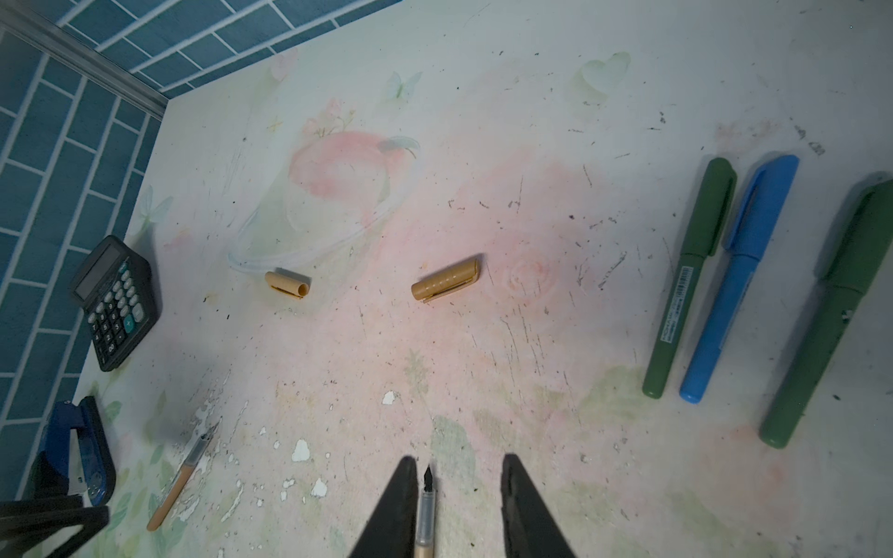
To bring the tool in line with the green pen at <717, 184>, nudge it right.
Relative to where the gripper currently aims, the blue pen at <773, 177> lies 179 mm right and 63 mm up.
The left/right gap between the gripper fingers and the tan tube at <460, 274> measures 8 mm right.
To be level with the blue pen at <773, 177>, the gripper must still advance 119 mm.
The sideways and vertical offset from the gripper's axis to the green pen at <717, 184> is 156 mm right and 58 mm up.
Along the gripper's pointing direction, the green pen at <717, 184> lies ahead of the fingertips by 127 mm.
